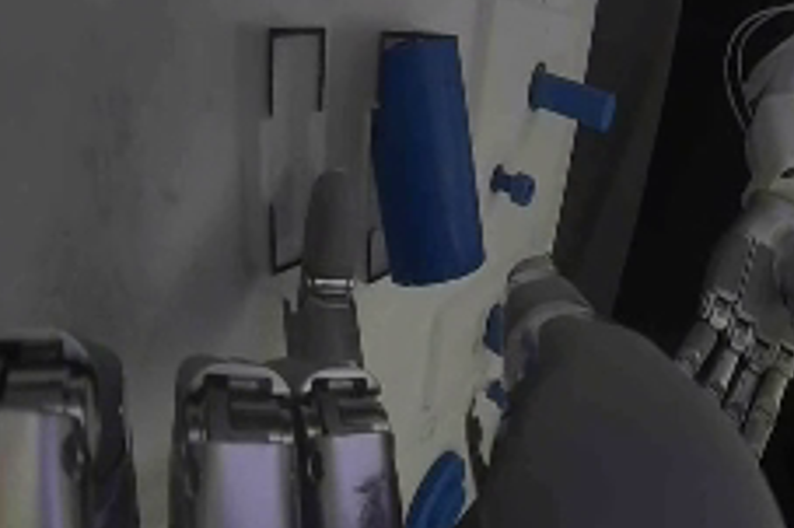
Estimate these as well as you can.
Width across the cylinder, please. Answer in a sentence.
The true width of the cylinder is 3.1 cm.
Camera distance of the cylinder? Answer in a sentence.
The image puts the cylinder at a depth of 13.9 cm.
